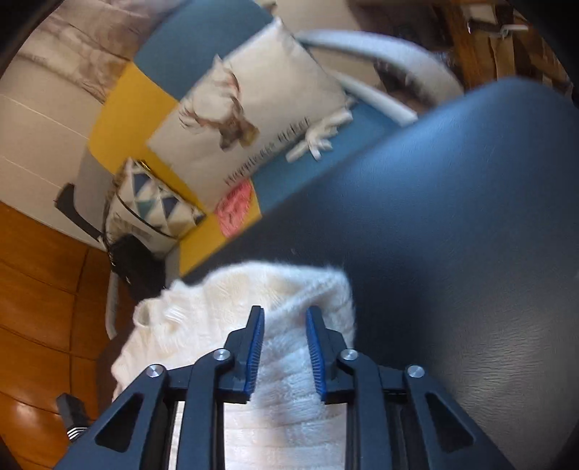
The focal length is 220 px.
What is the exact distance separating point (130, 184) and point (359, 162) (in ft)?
2.101

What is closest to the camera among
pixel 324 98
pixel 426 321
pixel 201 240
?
pixel 426 321

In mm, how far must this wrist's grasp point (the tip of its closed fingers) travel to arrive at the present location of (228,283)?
62

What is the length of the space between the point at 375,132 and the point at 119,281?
3.309 feet

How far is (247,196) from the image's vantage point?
21.26 inches

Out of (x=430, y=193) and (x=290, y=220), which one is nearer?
(x=430, y=193)

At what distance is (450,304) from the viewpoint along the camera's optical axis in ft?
0.284

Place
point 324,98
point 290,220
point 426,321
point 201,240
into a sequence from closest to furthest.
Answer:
point 426,321, point 290,220, point 324,98, point 201,240

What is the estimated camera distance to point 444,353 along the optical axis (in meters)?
0.080

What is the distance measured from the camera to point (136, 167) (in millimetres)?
510

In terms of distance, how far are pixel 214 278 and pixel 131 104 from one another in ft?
2.147

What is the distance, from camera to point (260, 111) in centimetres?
41.2

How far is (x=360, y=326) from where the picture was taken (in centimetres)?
11.4

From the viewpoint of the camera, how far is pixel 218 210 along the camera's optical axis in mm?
605

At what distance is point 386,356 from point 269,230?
0.129 metres

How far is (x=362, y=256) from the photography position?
0.418 ft

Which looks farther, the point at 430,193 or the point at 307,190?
the point at 307,190

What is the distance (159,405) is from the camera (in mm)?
48

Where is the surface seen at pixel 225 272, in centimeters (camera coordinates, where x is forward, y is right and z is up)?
(17.3, -4.8, -1.7)

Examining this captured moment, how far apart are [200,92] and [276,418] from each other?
582 millimetres

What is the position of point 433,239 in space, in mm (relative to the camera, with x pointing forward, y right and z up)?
(103, 81, 7)

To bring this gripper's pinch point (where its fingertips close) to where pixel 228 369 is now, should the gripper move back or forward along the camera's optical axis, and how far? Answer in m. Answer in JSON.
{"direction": "back", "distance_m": 0.060}

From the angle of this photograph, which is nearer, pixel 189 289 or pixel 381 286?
pixel 381 286

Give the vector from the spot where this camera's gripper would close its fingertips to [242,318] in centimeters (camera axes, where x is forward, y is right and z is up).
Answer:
(2.5, -3.2, -1.2)

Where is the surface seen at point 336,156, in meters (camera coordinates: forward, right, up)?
(0.405, 0.098, 0.187)

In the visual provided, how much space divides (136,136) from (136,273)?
0.439 metres

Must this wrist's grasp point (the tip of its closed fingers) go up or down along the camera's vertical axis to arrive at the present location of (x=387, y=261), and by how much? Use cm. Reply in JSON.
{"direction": "up", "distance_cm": 3.1}
